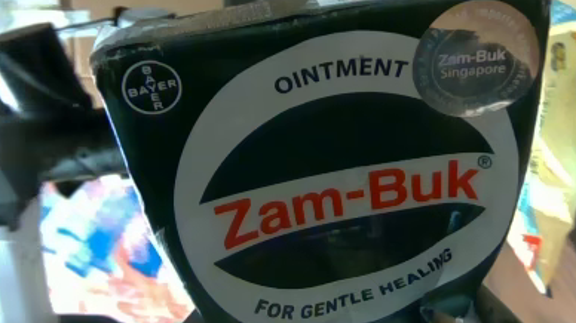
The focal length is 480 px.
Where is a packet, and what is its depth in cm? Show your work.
Location: (322, 107)
Edge pixels: (145, 210), (535, 112)
Apparent size = sqrt((535 - 145)^2 + (210 - 112)^2) = 402 px
Actual size ≈ 5.6 cm
Distance from the camera = focal length * actual size / apparent size = 480 * 5.6 / 402 = 6.7 cm
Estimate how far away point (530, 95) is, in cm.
6.8
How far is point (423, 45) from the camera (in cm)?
6.1
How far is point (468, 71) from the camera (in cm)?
6.4
